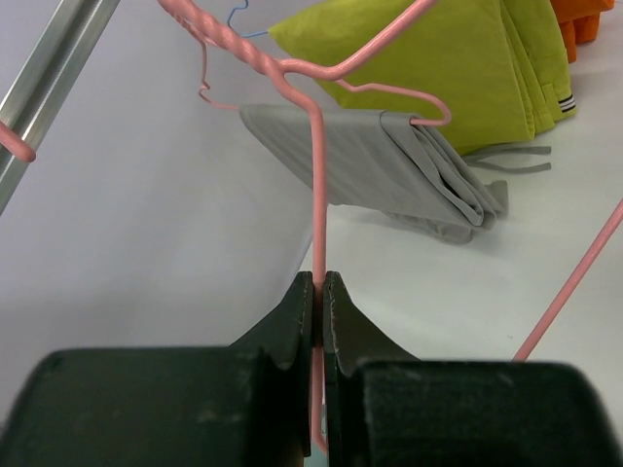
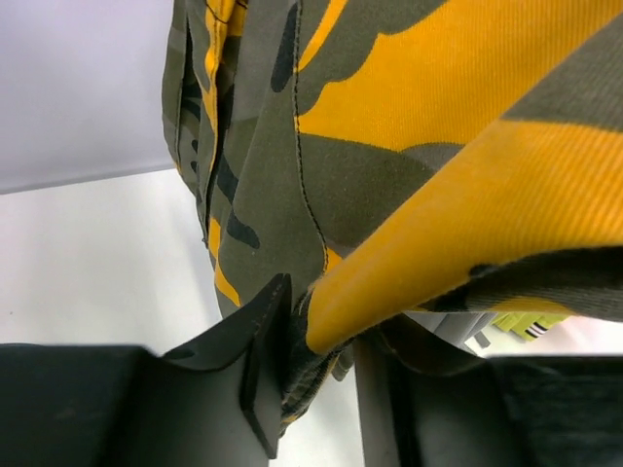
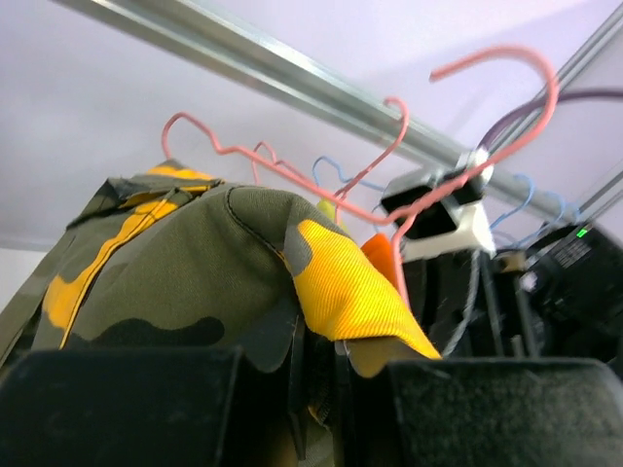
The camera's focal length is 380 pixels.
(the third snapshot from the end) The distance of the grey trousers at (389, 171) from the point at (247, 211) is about 16.2 inches.
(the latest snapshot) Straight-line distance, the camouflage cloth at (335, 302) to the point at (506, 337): 6.2 inches.
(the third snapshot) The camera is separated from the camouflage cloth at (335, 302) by 3.7 inches.
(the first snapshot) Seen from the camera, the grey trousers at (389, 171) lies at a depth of 14.4 inches.
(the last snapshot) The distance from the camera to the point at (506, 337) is 8.2 inches.
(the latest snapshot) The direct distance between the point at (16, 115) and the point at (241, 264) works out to 20.8 inches.
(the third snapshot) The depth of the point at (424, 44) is 25.9 inches.
